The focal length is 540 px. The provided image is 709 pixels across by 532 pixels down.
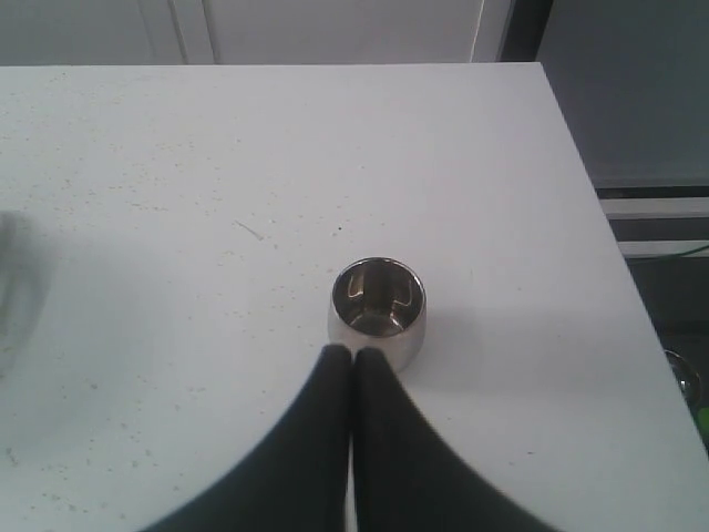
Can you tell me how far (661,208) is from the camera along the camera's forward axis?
1.301 m

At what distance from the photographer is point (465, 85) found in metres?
0.653

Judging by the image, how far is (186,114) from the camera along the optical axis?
0.622 m

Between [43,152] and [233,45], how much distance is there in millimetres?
426

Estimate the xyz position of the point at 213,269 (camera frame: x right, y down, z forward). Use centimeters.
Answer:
(-12.5, 2.4, 49.0)

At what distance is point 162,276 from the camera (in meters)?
0.485

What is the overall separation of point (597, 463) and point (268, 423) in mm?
236

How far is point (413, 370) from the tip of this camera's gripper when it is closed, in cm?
32.1

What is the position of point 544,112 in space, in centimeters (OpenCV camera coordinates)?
(21.7, -14.8, 62.3)

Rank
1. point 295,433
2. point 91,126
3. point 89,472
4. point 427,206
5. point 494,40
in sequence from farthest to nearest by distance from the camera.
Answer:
1. point 494,40
2. point 91,126
3. point 427,206
4. point 89,472
5. point 295,433

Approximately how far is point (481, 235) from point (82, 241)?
14.62 inches

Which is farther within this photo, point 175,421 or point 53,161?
point 53,161

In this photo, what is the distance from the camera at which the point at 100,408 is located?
411 mm

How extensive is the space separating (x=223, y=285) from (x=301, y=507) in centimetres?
43.1

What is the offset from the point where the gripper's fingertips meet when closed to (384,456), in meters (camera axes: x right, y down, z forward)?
(0.005, -0.002, -0.044)

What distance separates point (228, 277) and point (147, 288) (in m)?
0.069

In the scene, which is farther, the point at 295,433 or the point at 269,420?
the point at 269,420

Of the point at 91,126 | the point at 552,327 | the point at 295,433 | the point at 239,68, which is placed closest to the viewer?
the point at 295,433

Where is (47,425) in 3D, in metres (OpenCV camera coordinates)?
(-0.224, 0.133, 0.404)

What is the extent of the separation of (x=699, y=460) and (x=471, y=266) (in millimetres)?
217

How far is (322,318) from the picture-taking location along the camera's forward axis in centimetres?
45.8

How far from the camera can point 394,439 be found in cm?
8.0

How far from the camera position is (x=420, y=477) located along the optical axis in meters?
0.071

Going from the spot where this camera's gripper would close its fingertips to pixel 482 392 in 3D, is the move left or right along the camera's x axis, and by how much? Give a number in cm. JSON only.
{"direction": "right", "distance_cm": 9.9}

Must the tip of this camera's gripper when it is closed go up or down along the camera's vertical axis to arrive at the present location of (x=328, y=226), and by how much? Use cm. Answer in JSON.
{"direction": "up", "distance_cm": 4.8}

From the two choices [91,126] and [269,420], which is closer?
[269,420]

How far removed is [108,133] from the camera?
0.603 meters
